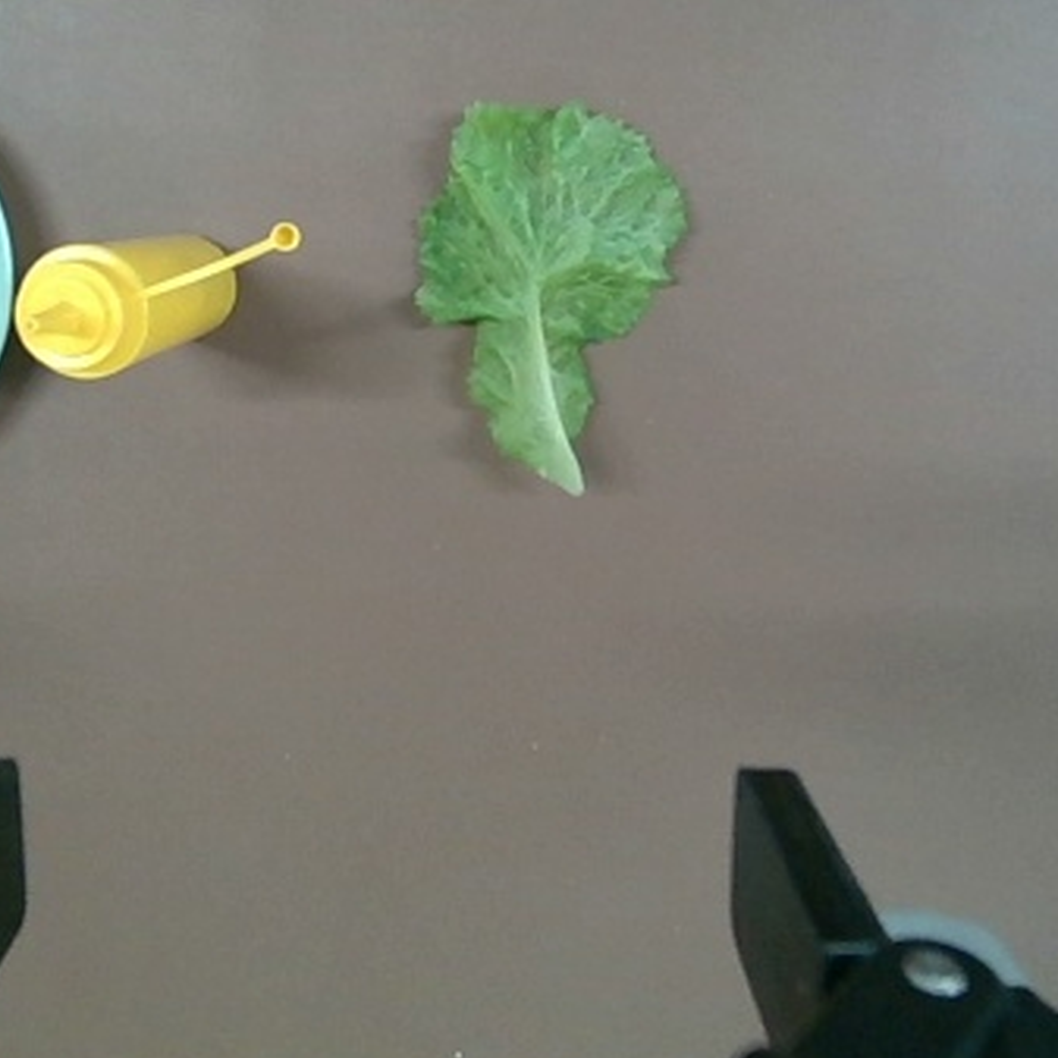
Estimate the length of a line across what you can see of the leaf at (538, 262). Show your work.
True span ≈ 14.1 cm
Endpoints: (478, 407), (600, 114)
Span in the image = √((600 − 478)² + (407 − 114)²) = 317 px
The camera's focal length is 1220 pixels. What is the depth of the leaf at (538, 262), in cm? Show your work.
Distance = focal length × true span ÷ span in the image = 1220 × 14.1 ÷ 317 = 54.3 cm
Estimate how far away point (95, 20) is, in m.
0.551
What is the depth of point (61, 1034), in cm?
61.6
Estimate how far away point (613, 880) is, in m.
0.594
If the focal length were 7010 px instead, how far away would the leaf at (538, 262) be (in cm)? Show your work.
Distance = focal length × true span ÷ span in the image = 7010 × 14.1 ÷ 317 = 311.8 cm
